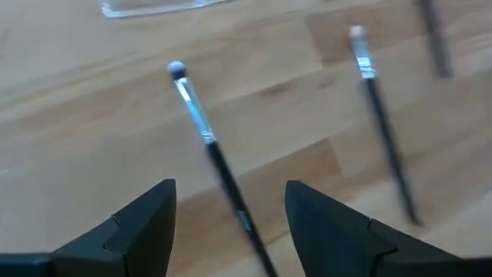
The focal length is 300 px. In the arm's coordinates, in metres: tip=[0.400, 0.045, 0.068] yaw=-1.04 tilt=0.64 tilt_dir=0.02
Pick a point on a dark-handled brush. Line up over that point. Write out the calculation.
Dark-handled brush: pixel (358, 35)
Spot straight below the gripper: (191, 198)
Gap right in the image ~ 0.118 m
Gap up in the image ~ 0.116 m
Image right, in the arm's axes = (cos(yaw), sin(yaw)) = (cos(-1.04), sin(-1.04)) = (0.506, -0.862)
Image up, in the arm's axes = (-sin(yaw), cos(yaw)) = (0.862, 0.506)
Move = gap right * image right + gap up * image up = 0.118 * (0.506, -0.862) + 0.116 * (0.862, 0.506) = (0.160, -0.043) m
Target = tip + move = (0.400, 0.045) + (0.160, -0.043) = (0.560, 0.002) m
Distance to move = sqrt(0.160**2 + (-0.043)**2) = 0.166 m
Lined up to begin with (within 0.02 m)? 0.166 >= 0.02, so no
